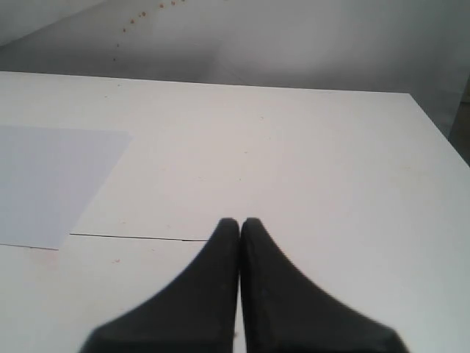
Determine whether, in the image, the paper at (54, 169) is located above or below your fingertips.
Above.
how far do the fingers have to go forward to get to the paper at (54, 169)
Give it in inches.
12.1 inches.
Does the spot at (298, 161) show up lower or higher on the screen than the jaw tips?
Higher.
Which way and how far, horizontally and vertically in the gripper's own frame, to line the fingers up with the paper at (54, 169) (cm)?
Left: 21.2 centimetres, down: 8.7 centimetres.
